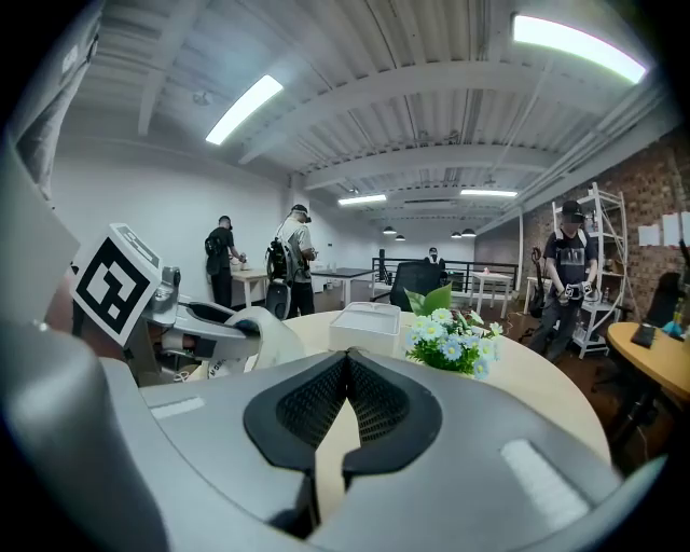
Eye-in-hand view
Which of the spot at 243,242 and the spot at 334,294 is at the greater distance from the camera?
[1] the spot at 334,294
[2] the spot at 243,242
1
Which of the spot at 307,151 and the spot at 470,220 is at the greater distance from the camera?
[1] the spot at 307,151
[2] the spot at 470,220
2
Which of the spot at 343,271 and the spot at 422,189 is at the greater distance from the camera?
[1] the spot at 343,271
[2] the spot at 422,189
2
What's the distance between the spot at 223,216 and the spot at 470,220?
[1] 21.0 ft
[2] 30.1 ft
1
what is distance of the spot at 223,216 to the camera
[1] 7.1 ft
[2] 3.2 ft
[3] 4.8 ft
1
